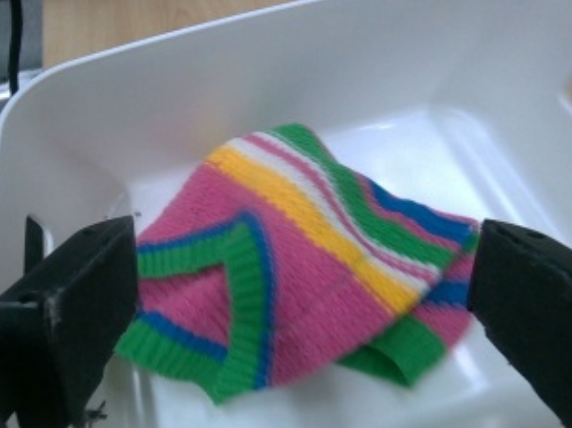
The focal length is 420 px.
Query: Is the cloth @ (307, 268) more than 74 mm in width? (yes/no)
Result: Yes.
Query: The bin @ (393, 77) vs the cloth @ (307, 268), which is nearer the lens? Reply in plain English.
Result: The cloth, it seems.
